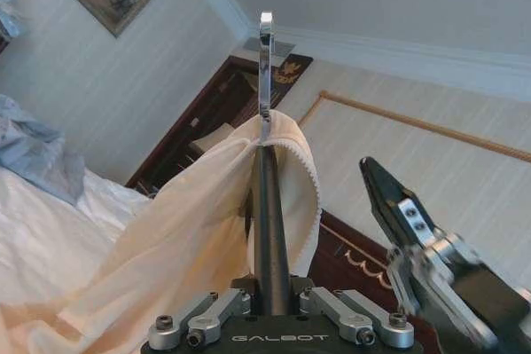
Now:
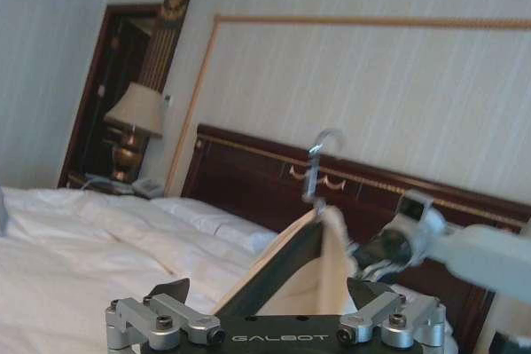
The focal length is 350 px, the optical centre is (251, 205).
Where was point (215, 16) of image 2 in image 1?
[321, 92]
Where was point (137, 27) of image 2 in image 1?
[247, 81]
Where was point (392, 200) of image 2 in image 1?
hidden
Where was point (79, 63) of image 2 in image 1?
[186, 93]
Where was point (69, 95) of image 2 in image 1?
[167, 116]
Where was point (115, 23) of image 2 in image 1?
[229, 72]
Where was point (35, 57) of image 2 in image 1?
[154, 77]
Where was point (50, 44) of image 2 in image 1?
[170, 71]
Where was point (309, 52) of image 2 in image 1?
[401, 150]
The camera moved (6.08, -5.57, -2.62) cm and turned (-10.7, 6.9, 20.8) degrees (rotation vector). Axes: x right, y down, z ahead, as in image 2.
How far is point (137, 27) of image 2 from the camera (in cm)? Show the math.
In image 1: (247, 81)
Lens distortion: small
With the camera's turn undone = (247, 81) rotated by (10.7, -6.9, -20.8) degrees = (142, 19)
Disparity in y = 19 - 27 = -8 px, too small to triangulate
Depth ≈ 339.8 cm
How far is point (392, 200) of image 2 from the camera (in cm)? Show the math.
In image 1: hidden, so can't triangulate
Depth ≈ 173.6 cm
